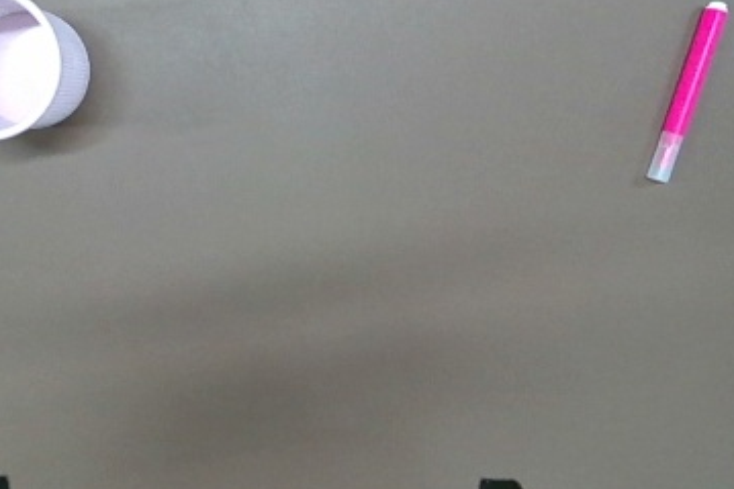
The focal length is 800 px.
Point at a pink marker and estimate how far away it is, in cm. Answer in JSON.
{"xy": [710, 29], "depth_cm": 54.9}
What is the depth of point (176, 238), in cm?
56.2
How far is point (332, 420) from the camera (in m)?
0.59
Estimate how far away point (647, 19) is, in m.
0.55
